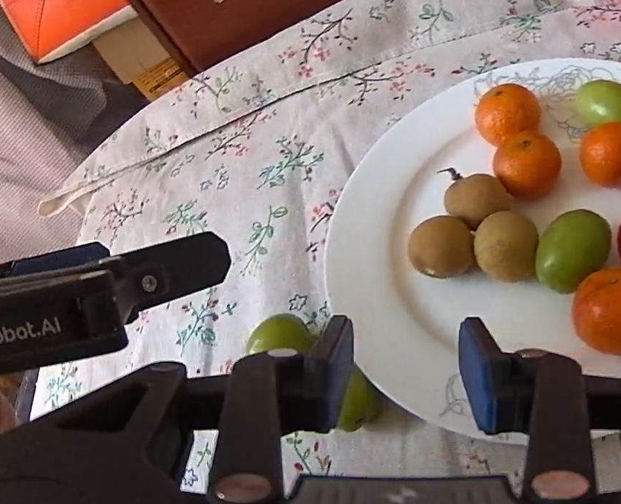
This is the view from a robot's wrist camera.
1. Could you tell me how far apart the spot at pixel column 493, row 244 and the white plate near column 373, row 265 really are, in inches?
2.5 in.
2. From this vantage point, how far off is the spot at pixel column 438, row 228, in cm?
21.8 cm.
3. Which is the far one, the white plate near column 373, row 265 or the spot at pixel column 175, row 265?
The white plate near column 373, row 265.
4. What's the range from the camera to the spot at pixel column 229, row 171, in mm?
374 mm.
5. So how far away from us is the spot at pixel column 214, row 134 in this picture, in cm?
41.6 cm.
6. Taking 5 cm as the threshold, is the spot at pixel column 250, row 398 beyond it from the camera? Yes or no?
Yes.
